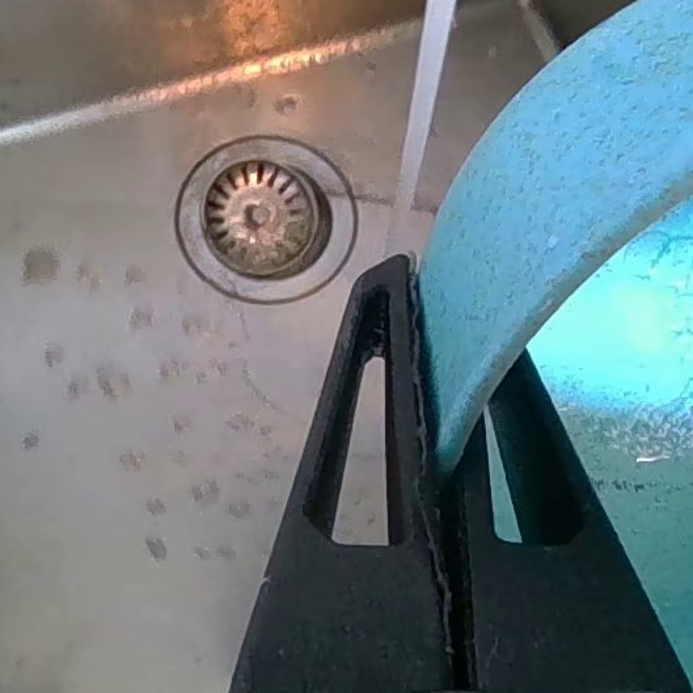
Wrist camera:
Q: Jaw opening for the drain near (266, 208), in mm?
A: It measures about 114 millimeters.
